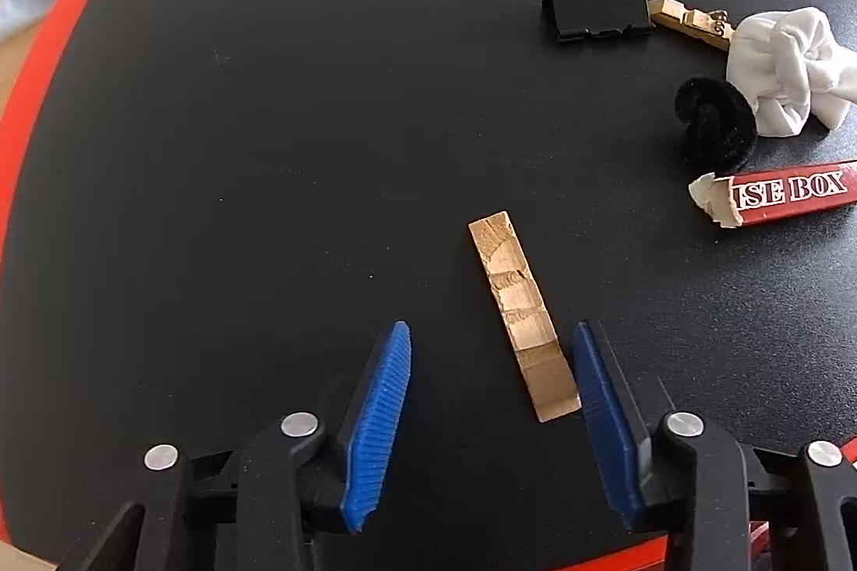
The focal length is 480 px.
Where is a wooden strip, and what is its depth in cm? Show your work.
Pixel: (522, 317)
Endpoints: (486, 216), (562, 416)
Apparent span = √((562 - 486)² + (416 - 216)²) = 214 px
Physical span ≈ 6.0 cm
Distance = focal length × physical span / apparent span = 480 × 6.0 / 214 = 13.5 cm
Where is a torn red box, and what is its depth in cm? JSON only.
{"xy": [796, 191], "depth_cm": 12.9}
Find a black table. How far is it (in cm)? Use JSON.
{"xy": [290, 125], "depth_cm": 15.5}
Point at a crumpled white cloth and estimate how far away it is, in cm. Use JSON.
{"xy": [796, 72], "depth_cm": 13.1}
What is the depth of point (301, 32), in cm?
17.5
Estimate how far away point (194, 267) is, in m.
0.132
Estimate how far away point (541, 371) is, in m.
0.121
